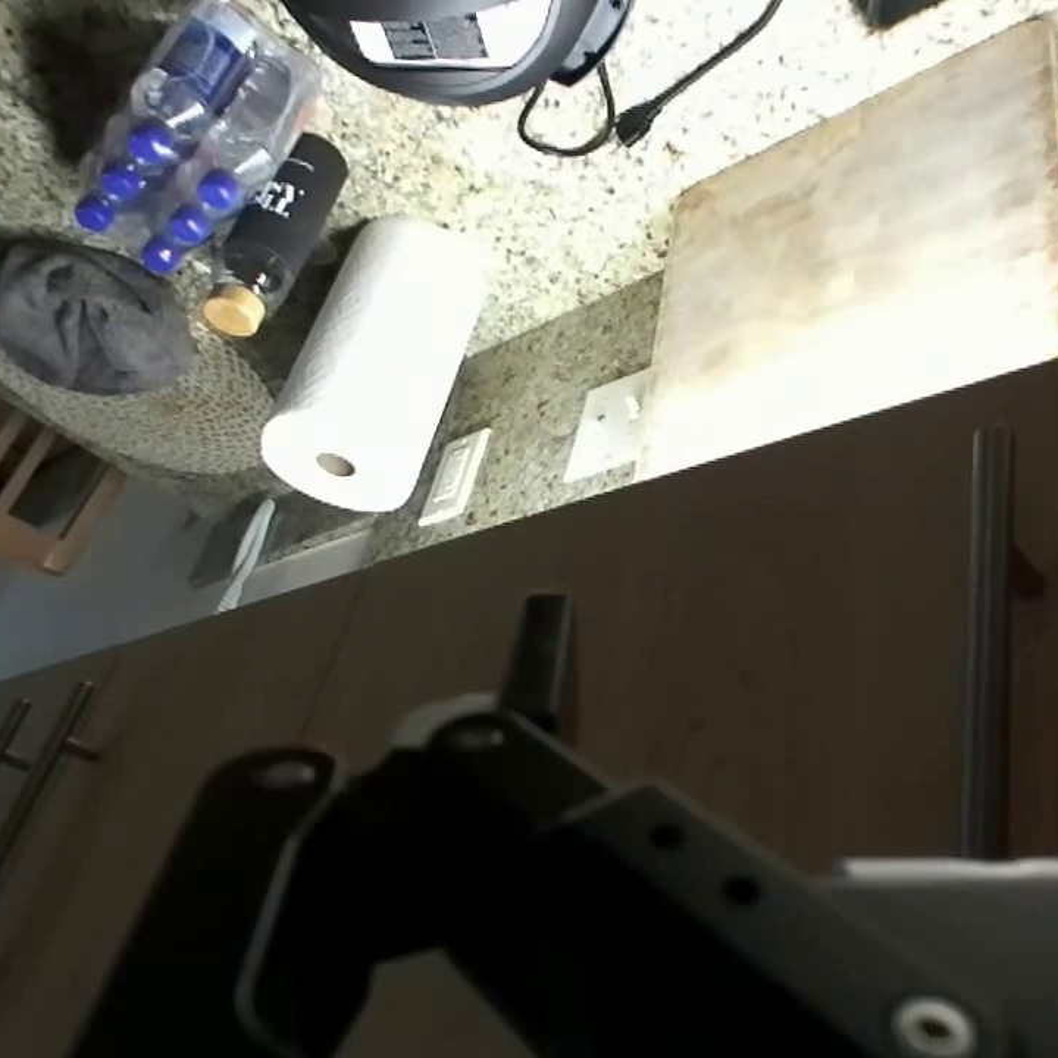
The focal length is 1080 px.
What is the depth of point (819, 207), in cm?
93.0
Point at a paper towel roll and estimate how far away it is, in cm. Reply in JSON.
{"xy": [350, 428], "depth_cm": 105.0}
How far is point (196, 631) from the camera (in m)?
0.675
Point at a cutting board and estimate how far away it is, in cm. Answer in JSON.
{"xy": [866, 288], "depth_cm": 85.1}
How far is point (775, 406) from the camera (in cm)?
85.9
